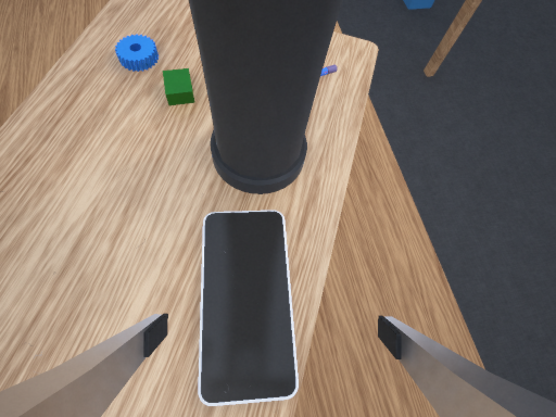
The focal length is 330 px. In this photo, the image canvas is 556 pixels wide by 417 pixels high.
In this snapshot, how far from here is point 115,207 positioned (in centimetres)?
28.3

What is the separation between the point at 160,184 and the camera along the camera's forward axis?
0.971 ft

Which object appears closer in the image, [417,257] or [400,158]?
[417,257]

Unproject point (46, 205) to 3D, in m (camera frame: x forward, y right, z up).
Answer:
(0.278, -0.198, 0.002)

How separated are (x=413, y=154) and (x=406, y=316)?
1223 millimetres

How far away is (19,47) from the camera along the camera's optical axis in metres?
0.354

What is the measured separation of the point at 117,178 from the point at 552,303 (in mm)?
1425

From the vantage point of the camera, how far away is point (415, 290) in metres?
0.275

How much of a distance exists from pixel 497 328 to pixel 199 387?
3.911 ft

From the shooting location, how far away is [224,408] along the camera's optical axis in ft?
0.743

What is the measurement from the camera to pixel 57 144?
0.304m

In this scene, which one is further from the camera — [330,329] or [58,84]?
[58,84]

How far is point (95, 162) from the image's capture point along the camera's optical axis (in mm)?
300

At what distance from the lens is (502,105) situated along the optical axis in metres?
1.518

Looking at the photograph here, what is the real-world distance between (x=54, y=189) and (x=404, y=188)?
1.050 feet

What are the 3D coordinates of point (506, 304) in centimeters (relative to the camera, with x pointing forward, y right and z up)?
(111.8, 78.3, -32.9)

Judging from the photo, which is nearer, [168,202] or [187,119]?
[168,202]
